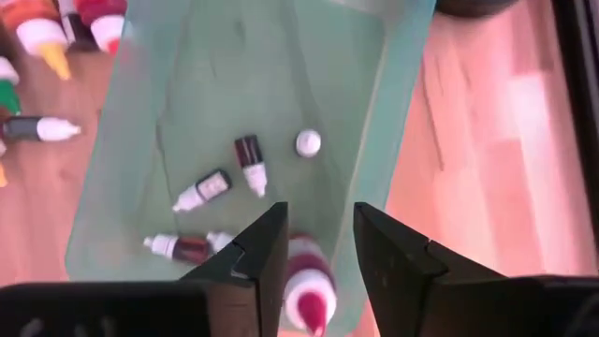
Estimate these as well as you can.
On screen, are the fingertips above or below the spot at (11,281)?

above

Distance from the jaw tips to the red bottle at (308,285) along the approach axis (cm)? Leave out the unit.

3.4

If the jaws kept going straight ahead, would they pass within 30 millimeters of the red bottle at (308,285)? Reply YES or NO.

NO

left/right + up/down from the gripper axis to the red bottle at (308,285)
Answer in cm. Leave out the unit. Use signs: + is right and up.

-0.5, -5.9

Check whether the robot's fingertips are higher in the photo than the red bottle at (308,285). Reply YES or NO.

YES

